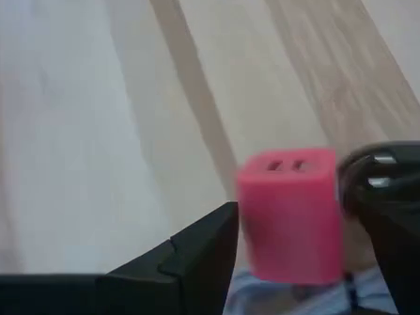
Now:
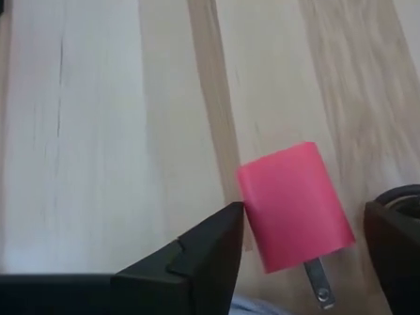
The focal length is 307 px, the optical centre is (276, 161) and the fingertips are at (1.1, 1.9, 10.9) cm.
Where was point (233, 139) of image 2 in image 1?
[223, 133]
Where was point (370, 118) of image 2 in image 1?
[345, 83]
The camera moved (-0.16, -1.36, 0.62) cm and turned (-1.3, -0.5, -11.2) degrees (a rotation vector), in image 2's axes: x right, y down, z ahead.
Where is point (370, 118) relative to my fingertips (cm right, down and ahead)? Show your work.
Match in image 1: (345, 83)
Lens distortion: small
With the camera's turn undone = (345, 83) rotated by (1.3, 0.5, 11.2) degrees = (363, 91)
Parallax in y = 91 - 118 = -27 px
Pixels from centre = 91 - 161 = -70 px
Depth = (focal length * move down - pixels from centre * move ahead) / parallax = (307 * (-1.36) - (-70) * 0.62) / (-27) = (-417.52 - (-43.4)) / (-27) = -374.12 / (-27) = 13.9 cm
Right of the camera = (x - centre x) * depth / focal length = (370 - 276) * 13.9 / 307 = 4.3 cm
Down from the camera = (y - centre y) * depth / focal length = (118 - 161) * 13.9 / 307 = -1.9 cm
From the fingertips = (right, down, depth) - fingertips = (4.3, -1.9, 13.9) - (1.1, 1.9, 10.9) = (3.2, -3.8, 3.0) cm
Between the fingers? no
